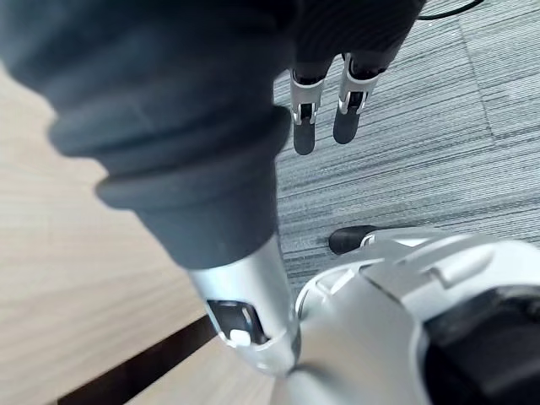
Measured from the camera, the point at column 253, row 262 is 2.5 in away.
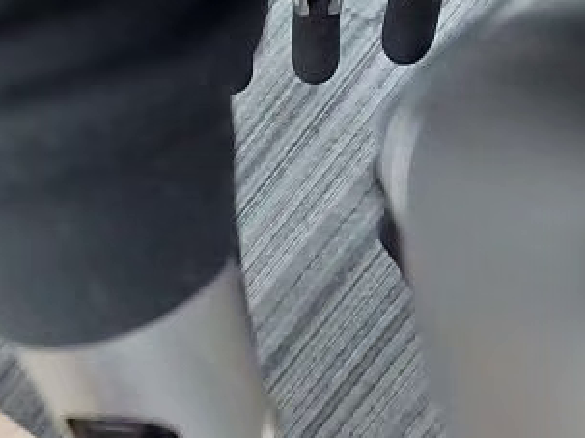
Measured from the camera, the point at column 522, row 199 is 6.5 in away.
